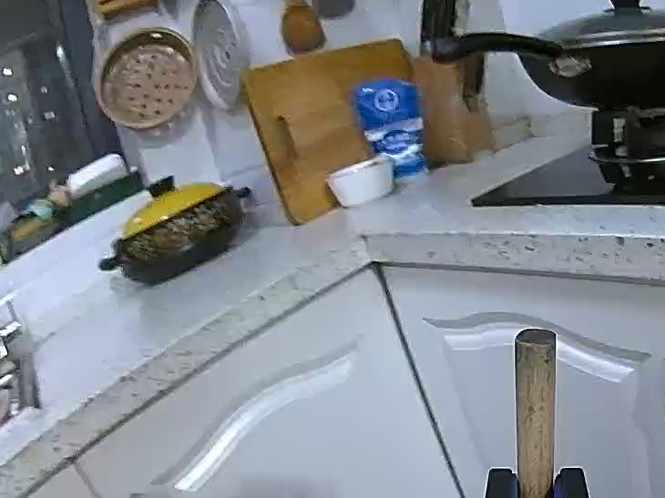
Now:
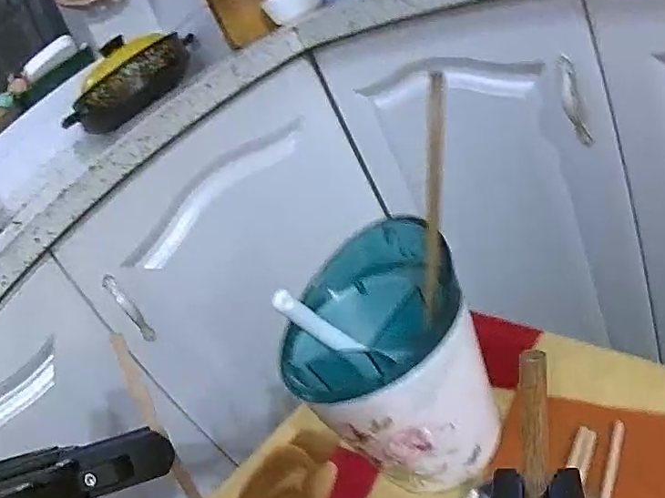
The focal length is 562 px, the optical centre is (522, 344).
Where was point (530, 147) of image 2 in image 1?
[616, 428]
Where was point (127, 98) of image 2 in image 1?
[171, 256]
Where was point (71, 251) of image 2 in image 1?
[96, 461]
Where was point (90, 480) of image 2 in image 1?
moved
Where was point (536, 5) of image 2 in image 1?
[653, 293]
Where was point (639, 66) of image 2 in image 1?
out of view
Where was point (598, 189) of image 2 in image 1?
out of view
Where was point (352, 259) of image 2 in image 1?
out of view
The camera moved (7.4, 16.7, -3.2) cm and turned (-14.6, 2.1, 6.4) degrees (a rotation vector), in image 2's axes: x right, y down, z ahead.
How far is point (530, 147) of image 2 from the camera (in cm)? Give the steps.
Match in image 1: (616, 428)
Lens distortion: too large to triangulate
Estimated depth ≈ 66.0 cm
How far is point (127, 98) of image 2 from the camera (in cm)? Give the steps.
Match in image 1: (171, 256)
Lens distortion: too large to triangulate
Estimated depth ≈ 72.5 cm
